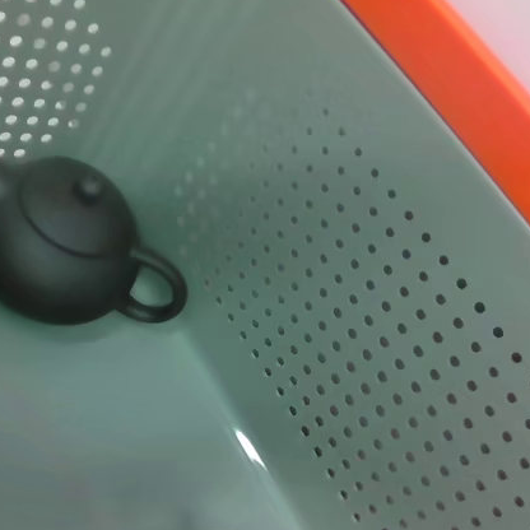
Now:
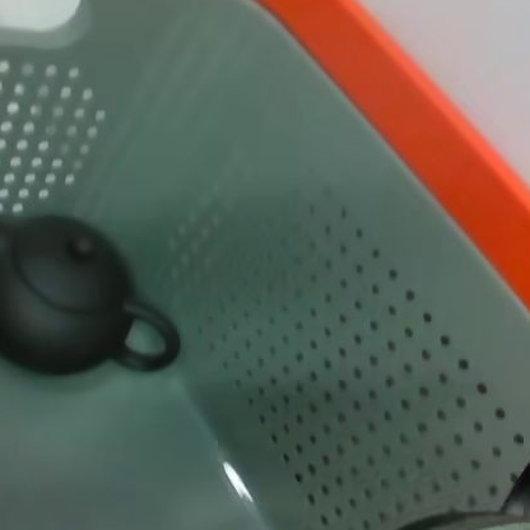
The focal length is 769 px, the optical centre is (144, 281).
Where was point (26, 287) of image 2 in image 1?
[30, 230]
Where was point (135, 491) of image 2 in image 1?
[142, 439]
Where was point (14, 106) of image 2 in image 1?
[17, 39]
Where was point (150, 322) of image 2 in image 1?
[157, 270]
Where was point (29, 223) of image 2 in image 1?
[34, 165]
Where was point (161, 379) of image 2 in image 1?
[167, 332]
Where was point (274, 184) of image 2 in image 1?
[287, 122]
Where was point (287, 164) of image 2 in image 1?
[300, 101]
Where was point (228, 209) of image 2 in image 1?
[238, 151]
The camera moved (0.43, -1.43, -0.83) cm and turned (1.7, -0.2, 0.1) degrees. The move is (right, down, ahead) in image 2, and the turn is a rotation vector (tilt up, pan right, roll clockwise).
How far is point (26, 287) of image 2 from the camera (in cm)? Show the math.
In image 1: (30, 230)
Lens distortion: small
Without the rotation = (30, 230) rotated by (-1.7, 0.2, -0.1) degrees = (33, 253)
Disparity in y = 253 - 287 = -34 px
Pixels from centre = 253 - 281 = -28 px
Depth = (focal length * move down - pixels from centre * move ahead) / disparity = (769 * (-1.43) - (-28) * (-0.83)) / (-34) = (-1099.67 - 23.24) / (-34) = -1122.91 / (-34) = 33.0 cm
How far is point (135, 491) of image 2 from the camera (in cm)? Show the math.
In image 1: (142, 439)
Lens distortion: small
Without the rotation = (142, 439) rotated by (-1.7, 0.2, -0.1) degrees = (145, 463)
Disparity in y = 463 - 491 = -28 px
Pixels from centre = 463 - 281 = 182 px
Depth = (focal length * move down - pixels from centre * move ahead) / disparity = (769 * (-1.43) - 182 * (-0.83)) / (-28) = (-1099.67 - (-151.06)) / (-28) = -948.61 / (-28) = 33.9 cm
